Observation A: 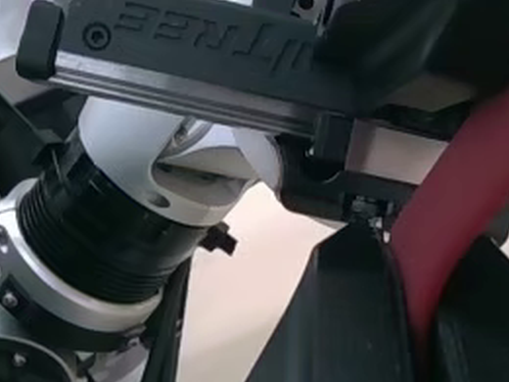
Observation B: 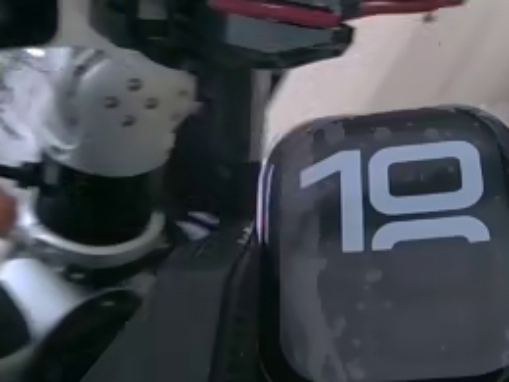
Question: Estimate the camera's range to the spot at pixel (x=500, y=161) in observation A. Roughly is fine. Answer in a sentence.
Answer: Along the camera's viewing axis, the spot at pixel (x=500, y=161) in observation A is 68 mm out.

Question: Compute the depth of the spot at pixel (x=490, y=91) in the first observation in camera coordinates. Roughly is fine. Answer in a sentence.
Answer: The image puts the spot at pixel (x=490, y=91) in the first observation at a depth of 70 mm.

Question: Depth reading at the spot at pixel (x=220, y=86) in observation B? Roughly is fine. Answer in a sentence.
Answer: The spot at pixel (x=220, y=86) in observation B is at a depth of 216 mm.

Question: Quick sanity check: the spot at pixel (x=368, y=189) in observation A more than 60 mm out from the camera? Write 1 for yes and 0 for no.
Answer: 1

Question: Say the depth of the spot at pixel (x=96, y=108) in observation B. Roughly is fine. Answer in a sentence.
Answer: The spot at pixel (x=96, y=108) in observation B has a depth from the camera of 290 mm.

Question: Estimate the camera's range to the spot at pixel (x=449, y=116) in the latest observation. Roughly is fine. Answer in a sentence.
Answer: The camera is separated from the spot at pixel (x=449, y=116) in the latest observation by 98 mm.

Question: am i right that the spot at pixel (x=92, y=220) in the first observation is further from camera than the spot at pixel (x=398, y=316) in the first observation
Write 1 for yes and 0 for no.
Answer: 1

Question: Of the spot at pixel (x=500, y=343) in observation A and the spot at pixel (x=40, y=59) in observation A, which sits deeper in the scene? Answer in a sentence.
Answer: Between the spot at pixel (x=40, y=59) in observation A and the spot at pixel (x=500, y=343) in observation A, the one that lies farther from the camera is the spot at pixel (x=40, y=59) in observation A.

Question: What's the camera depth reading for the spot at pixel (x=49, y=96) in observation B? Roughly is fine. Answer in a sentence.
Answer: The camera depth at the spot at pixel (x=49, y=96) in observation B is 290 mm.

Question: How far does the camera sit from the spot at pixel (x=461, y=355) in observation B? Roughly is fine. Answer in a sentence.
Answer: Along the camera's viewing axis, the spot at pixel (x=461, y=355) in observation B is 83 mm out.

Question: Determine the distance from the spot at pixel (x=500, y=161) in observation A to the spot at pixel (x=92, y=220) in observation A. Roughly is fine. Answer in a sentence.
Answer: From the spot at pixel (x=500, y=161) in observation A to the spot at pixel (x=92, y=220) in observation A it is 195 mm.

